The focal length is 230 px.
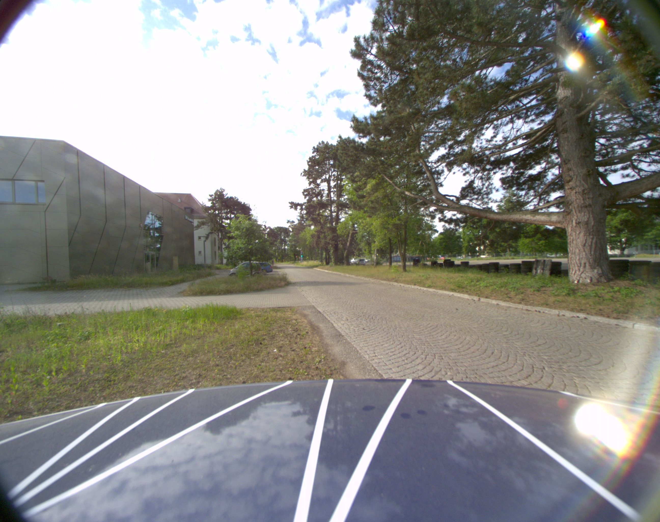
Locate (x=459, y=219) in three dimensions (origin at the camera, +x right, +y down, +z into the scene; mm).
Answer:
(8630, -2968, 15603)

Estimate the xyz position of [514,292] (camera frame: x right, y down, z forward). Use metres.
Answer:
(6.49, 1.02, 8.22)

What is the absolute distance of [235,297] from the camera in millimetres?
10932

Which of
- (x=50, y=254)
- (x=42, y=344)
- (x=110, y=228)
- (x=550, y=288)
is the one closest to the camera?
(x=42, y=344)

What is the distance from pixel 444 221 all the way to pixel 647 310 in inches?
473

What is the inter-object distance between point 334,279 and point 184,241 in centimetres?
3131

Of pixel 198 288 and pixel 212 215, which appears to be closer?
pixel 198 288

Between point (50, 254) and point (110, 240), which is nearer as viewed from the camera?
point (50, 254)

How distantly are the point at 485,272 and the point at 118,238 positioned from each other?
3171cm

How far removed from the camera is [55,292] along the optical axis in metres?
12.5

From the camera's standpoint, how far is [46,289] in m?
12.7

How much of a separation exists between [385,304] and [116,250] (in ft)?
83.3

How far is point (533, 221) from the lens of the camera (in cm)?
954

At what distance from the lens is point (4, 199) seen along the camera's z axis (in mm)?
16231

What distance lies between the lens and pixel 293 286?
15234mm

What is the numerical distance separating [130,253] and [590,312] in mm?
32033

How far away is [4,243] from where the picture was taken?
15.6 meters

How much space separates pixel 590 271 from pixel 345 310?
791cm

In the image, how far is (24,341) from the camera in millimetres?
4371

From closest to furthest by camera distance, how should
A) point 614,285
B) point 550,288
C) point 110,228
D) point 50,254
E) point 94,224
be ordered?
point 614,285, point 550,288, point 50,254, point 94,224, point 110,228

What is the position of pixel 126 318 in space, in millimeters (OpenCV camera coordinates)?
(-5541, 1490, 6284)

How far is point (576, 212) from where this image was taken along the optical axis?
298 inches
